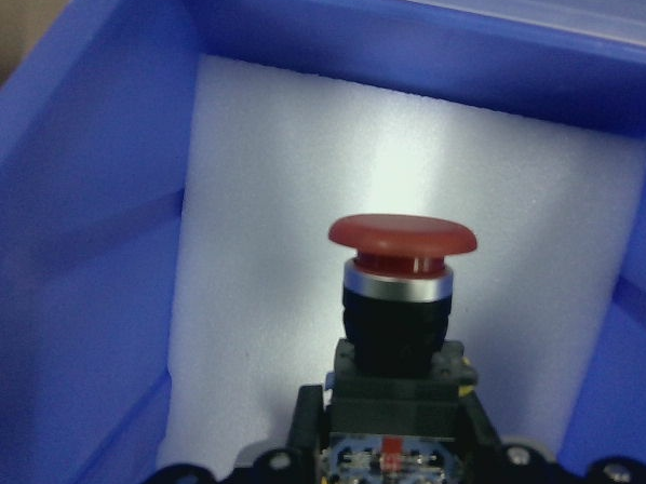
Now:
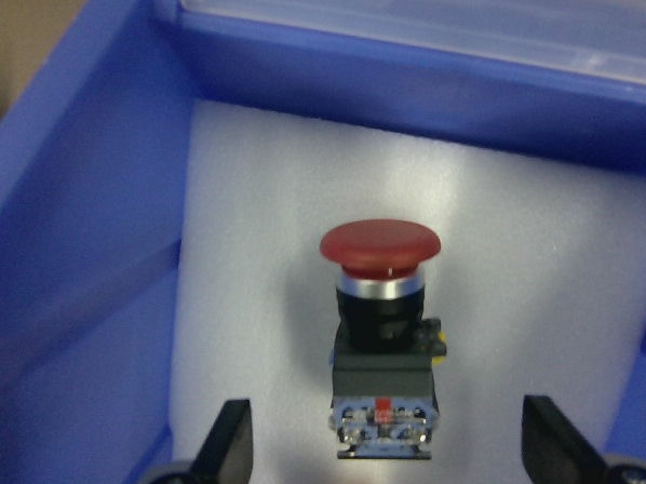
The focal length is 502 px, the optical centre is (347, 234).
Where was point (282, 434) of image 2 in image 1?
[277, 376]
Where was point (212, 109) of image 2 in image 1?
[216, 64]
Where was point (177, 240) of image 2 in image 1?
[181, 188]
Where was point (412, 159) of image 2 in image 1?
[403, 115]
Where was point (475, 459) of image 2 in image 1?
hidden
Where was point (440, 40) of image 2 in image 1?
out of view
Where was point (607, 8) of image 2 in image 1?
out of view
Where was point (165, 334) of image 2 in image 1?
[169, 277]
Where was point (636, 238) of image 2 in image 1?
[609, 192]
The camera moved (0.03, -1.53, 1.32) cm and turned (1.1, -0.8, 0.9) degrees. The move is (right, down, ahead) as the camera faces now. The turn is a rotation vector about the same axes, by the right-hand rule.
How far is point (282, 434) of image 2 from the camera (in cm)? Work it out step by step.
Same point in image 1: (277, 376)
Lens distortion: small
Corrected for the turn = (277, 376) rotated by (-1.1, 0.8, -0.9) degrees = (286, 387)
Disparity in y = 387 - 434 = -47 px
Pixels from centre = 387 - 234 = 153 px
Depth = (focal length * move down - pixels from centre * move ahead) / disparity = (502 * (-1.53) - 153 * 1.32) / (-47) = (-768.06 - 201.96) / (-47) = -970.02 / (-47) = 20.6 cm
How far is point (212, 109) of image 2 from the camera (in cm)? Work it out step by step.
Same point in image 1: (216, 64)
Lens distortion: small
Corrected for the turn = (216, 64) rotated by (-1.1, 0.8, -0.9) degrees = (222, 77)
Disparity in y = 77 - 109 = -32 px
Pixels from centre = 77 - 234 = -157 px
Depth = (focal length * move down - pixels from centre * move ahead) / disparity = (502 * (-1.53) - (-157) * 1.32) / (-32) = (-768.06 - (-207.24)) / (-32) = -560.82 / (-32) = 17.5 cm
